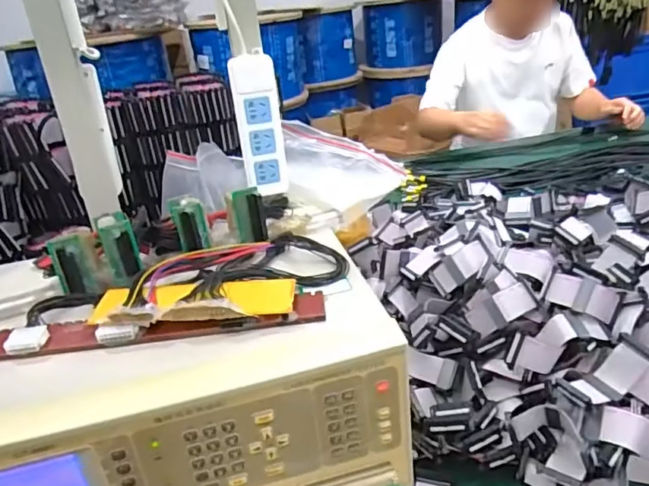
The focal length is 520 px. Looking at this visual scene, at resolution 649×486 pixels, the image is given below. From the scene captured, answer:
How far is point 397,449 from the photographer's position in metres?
0.478

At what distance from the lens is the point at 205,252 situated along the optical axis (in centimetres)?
57.6

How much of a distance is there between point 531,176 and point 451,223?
59.4 centimetres

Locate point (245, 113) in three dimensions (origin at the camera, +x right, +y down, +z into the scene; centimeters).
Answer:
(-10.2, -16.8, 67.7)

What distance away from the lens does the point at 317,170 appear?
0.831 metres

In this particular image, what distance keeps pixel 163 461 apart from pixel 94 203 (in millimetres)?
437

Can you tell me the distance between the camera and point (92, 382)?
46.3 centimetres

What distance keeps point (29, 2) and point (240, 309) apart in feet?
1.450

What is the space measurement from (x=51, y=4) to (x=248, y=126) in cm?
26.4

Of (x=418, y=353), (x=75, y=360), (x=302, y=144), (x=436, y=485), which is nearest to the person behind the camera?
(x=75, y=360)

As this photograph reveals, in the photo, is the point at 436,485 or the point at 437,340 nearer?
the point at 436,485

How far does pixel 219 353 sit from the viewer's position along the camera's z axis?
0.465m

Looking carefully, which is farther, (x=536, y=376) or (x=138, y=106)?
(x=138, y=106)

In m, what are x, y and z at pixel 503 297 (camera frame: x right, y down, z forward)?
(0.200, 0.060, 0.581)

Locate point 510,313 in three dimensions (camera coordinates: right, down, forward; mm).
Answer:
(205, 78, 573)

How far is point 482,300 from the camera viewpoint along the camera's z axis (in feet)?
1.931

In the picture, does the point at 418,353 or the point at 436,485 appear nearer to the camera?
the point at 436,485

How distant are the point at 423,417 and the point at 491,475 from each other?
82 mm

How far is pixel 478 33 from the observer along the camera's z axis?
1556 mm

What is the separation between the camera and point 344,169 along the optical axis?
811 millimetres

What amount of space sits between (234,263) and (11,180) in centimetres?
51.0

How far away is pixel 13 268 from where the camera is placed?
0.630 m

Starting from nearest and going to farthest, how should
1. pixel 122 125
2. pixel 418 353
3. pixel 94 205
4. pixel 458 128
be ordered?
pixel 418 353 → pixel 94 205 → pixel 122 125 → pixel 458 128
